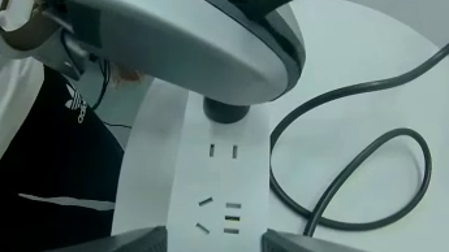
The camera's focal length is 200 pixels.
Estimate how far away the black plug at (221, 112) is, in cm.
11.7
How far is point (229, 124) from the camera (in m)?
0.11
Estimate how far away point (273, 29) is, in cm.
8.2
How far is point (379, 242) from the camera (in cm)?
11.5
